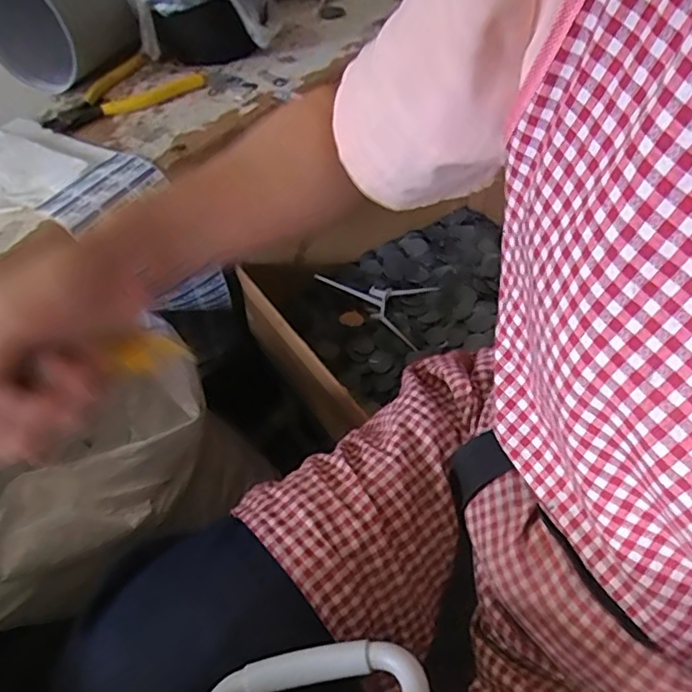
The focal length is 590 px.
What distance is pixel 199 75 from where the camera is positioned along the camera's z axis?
699 millimetres

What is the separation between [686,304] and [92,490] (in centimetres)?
53.6

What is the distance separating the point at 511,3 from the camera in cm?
25.6

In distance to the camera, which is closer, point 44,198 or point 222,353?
point 44,198

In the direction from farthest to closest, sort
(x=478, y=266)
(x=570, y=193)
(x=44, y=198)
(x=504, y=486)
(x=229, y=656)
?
(x=478, y=266)
(x=44, y=198)
(x=504, y=486)
(x=229, y=656)
(x=570, y=193)

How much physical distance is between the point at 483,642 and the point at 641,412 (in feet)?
0.814

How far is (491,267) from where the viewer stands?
0.840 metres

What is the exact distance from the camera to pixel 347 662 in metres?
0.304

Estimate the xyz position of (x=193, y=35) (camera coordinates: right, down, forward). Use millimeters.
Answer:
(-184, -372, 721)

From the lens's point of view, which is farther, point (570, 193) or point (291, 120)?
point (291, 120)

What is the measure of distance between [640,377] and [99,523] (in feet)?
1.687

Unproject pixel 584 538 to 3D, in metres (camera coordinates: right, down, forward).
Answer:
(0.124, 0.100, 0.311)

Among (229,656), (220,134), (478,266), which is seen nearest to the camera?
(229,656)

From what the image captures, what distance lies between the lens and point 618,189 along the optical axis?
8.65 inches

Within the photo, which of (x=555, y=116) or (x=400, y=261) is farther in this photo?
(x=400, y=261)

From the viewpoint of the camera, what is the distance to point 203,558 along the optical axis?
36.4 cm

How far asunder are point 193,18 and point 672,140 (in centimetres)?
65.7

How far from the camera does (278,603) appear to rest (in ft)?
1.145

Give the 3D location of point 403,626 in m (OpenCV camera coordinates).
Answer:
(0.038, 0.186, 0.390)

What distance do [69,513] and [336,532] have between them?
0.311 meters

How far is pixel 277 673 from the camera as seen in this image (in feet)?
1.024

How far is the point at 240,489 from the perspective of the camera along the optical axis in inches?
32.95

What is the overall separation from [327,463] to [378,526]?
0.065 m
